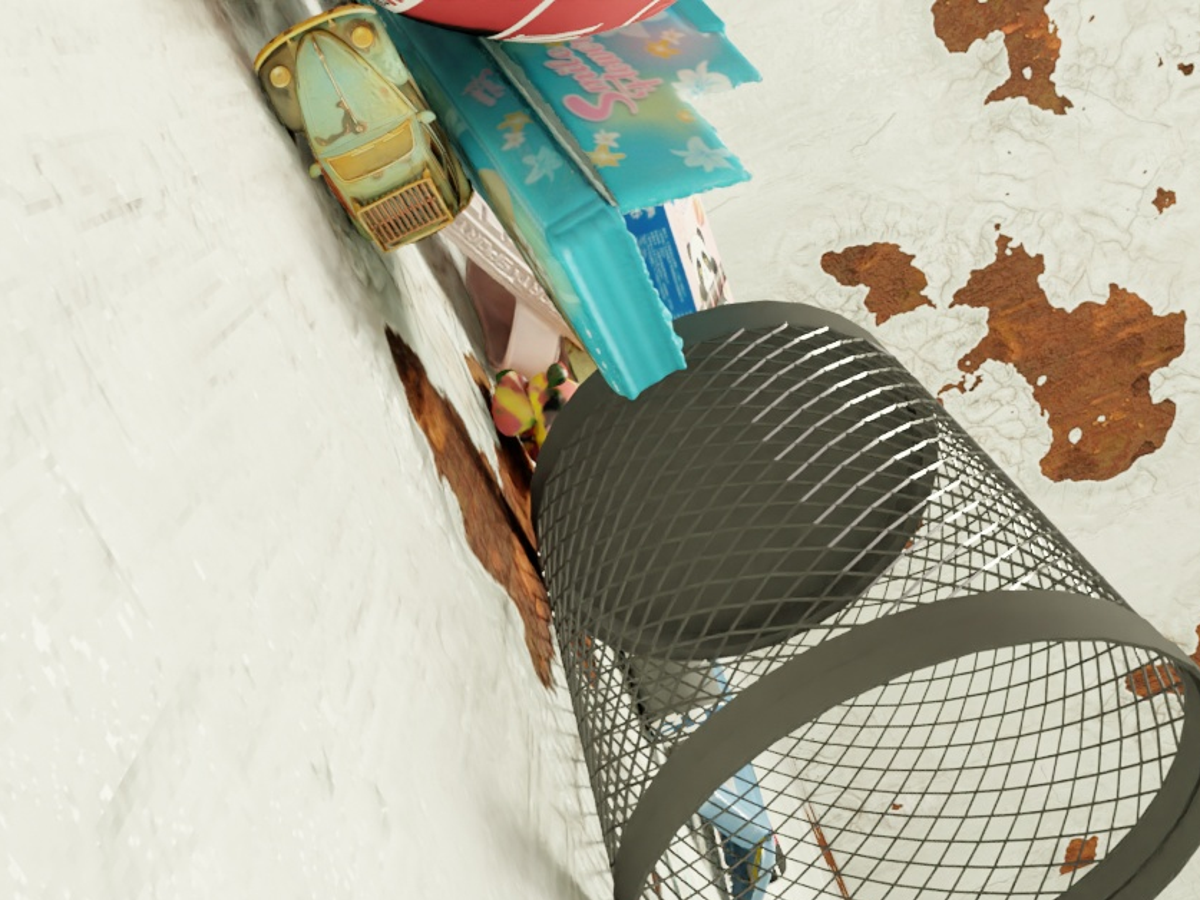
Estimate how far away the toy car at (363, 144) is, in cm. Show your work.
Edge pixels: (302, 21), (424, 238)
Actual size ≈ 8.7 cm
Size in pixels = sqrt((424 - 302)^2 + (238 - 21)^2) = 249 px
Focal length ≈ 1320 px
Depth = focal length * actual size / size in pixels = 1320 * 8.7 / 249 = 46.1 cm
